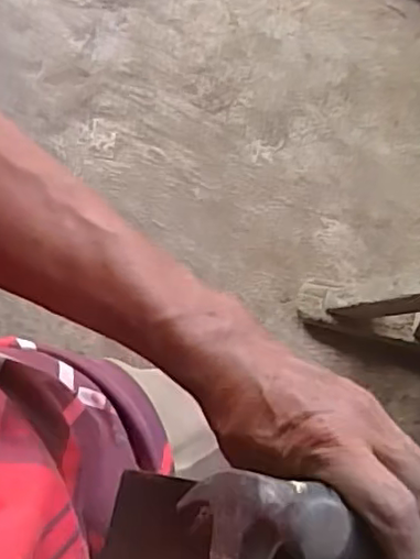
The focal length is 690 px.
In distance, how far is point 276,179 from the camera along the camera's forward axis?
1429 millimetres

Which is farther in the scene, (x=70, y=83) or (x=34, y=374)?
(x=70, y=83)

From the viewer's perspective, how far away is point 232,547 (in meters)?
0.286

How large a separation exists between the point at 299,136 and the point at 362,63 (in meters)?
0.249

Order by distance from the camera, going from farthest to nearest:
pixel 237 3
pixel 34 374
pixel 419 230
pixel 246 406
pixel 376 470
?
pixel 237 3 → pixel 419 230 → pixel 34 374 → pixel 246 406 → pixel 376 470

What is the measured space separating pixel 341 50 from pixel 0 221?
1335 millimetres

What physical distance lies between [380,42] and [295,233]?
1.737 ft

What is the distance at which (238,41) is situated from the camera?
60.37 inches

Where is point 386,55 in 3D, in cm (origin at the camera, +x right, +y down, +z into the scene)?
(40.2, -51.1, 153.7)

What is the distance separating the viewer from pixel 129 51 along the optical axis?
157.6 centimetres

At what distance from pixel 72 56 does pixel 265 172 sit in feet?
1.649

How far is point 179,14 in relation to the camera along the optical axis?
1608 millimetres

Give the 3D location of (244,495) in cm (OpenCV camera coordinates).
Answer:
(1.5, 9.2, 29.0)

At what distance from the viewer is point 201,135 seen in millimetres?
1482

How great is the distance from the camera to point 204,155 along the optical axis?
146.5 cm

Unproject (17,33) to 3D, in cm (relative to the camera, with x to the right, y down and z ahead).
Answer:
(-43.8, -56.4, 162.7)

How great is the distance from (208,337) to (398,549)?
0.461ft

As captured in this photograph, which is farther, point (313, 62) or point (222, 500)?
point (313, 62)

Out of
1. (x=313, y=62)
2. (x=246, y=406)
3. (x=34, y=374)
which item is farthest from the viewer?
(x=313, y=62)

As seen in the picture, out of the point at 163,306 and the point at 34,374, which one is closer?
the point at 163,306

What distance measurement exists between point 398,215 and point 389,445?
43.96 inches

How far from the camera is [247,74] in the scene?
1512mm

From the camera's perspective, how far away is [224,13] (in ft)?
5.238
